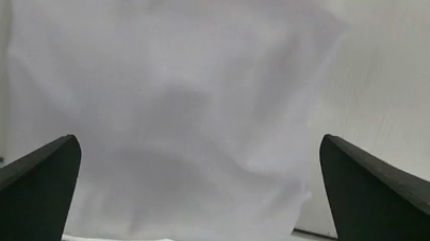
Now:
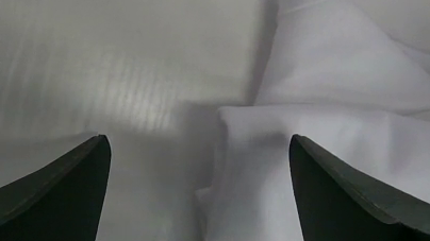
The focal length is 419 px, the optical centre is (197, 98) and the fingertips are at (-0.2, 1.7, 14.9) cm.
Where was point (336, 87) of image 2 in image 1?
out of view
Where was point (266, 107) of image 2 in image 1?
out of view
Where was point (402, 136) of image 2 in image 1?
out of view
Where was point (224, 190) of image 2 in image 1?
[19, 10]
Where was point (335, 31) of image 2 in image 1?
out of view
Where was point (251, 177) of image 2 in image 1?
[39, 4]
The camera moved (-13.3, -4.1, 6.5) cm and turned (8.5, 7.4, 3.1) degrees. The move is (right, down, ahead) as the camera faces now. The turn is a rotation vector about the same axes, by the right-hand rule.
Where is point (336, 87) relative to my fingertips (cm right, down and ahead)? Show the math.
Same point in image 1: out of view, so can't triangulate
Estimated depth ≈ 17.9 cm
Right of the camera = (x - centre x) × depth / focal length = (336 - 197) × 17.9 / 419 = 5.9 cm
Down from the camera = (y - centre y) × depth / focal length = (87 - 98) × 17.9 / 419 = -0.5 cm
From the fingertips = (right, down, depth) - fingertips = (5.9, -0.5, 17.9) - (-0.2, 1.7, 14.9) = (6.1, -2.2, 3.0) cm
Between the fingers? no
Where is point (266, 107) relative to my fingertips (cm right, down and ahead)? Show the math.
Same point in image 1: out of view, so can't triangulate
Estimated depth ≈ 16.4 cm
Right of the camera = (x - centre x) × depth / focal length = (266 - 197) × 16.4 / 419 = 2.7 cm
Down from the camera = (y - centre y) × depth / focal length = (107 - 98) × 16.4 / 419 = 0.4 cm
From the fingertips = (right, down, depth) - fingertips = (2.7, 0.4, 16.4) - (-0.2, 1.7, 14.9) = (2.9, -1.3, 1.5) cm
Between the fingers? no
